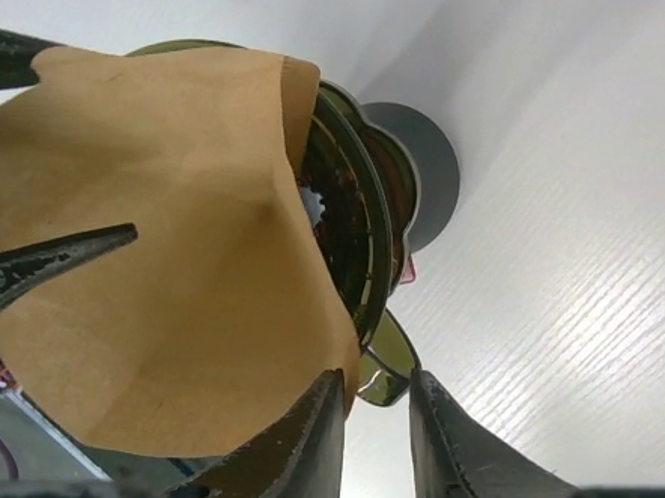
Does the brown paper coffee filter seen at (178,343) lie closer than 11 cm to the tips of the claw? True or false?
True

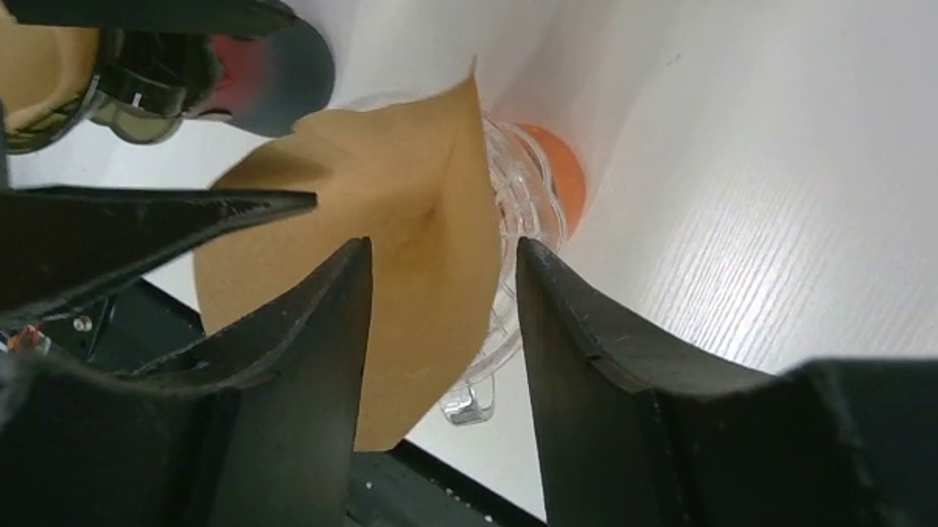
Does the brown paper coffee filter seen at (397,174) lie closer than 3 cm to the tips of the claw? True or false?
False

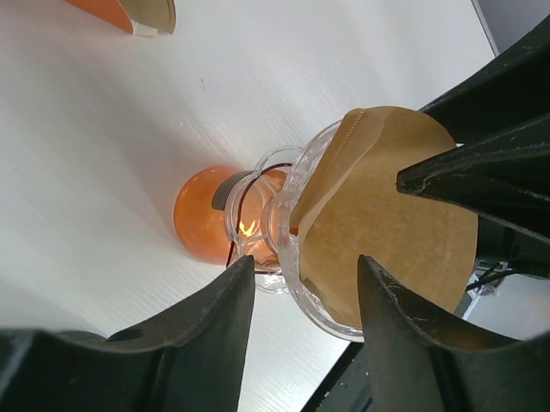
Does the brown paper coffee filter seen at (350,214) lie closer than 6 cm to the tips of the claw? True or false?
True

